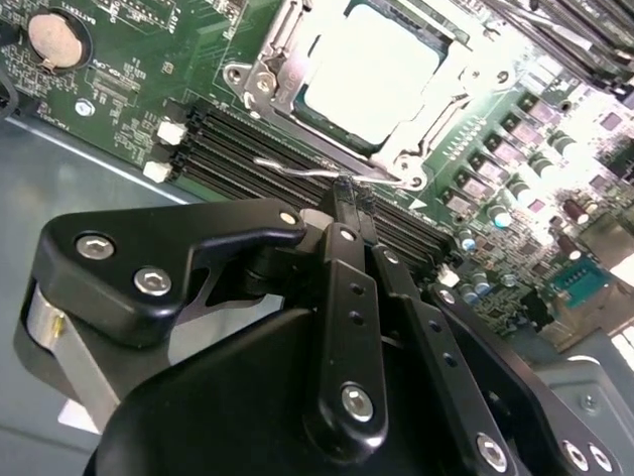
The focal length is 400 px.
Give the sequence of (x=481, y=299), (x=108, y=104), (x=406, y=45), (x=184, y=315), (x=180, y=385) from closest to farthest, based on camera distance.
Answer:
(x=180, y=385)
(x=184, y=315)
(x=406, y=45)
(x=108, y=104)
(x=481, y=299)

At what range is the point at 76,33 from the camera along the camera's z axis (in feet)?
0.498

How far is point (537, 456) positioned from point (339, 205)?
9.0cm

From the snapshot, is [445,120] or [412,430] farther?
[445,120]

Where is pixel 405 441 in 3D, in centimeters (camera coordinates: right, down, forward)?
(1.5, 3.5, 6.8)

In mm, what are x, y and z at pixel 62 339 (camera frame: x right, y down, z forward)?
(-46, 18, 71)

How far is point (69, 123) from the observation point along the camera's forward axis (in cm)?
17.8

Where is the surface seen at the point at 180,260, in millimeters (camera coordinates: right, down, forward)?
(-27, 4, 79)

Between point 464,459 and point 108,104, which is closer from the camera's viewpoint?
point 464,459

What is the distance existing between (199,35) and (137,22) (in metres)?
0.024

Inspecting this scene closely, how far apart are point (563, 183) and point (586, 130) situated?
0.025 m

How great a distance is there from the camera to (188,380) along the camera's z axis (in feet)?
0.200

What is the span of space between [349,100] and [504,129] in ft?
0.229

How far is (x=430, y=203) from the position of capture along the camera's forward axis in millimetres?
196

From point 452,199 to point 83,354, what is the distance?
162mm

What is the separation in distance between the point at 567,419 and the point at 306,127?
0.443 feet

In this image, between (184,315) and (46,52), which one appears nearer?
(184,315)

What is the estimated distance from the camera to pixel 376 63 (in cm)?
15.2

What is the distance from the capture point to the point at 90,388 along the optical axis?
0.067m

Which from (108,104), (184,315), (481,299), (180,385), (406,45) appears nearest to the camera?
(180,385)

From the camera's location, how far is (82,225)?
0.075 meters

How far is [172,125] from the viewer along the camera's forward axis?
6.32 inches

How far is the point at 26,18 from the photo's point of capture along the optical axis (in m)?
0.154
